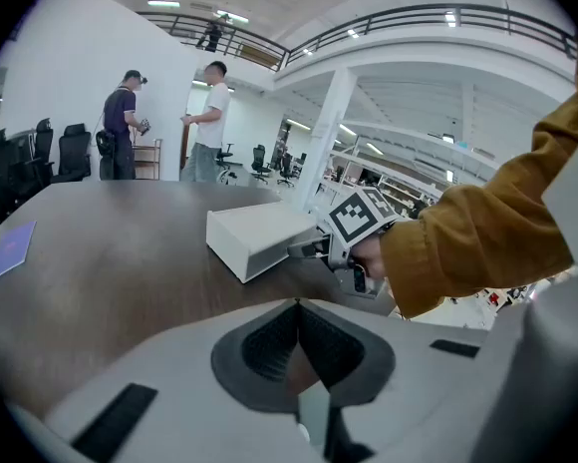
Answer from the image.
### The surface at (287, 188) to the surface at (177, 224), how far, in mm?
Approx. 5026 millimeters

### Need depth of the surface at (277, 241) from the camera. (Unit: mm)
Approx. 300 millimeters

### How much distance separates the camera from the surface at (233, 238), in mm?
Approx. 262 millimeters

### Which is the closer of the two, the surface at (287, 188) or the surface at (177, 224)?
The surface at (177, 224)

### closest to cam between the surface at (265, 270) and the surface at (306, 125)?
The surface at (265, 270)

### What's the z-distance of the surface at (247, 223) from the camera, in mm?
Approx. 313 millimeters

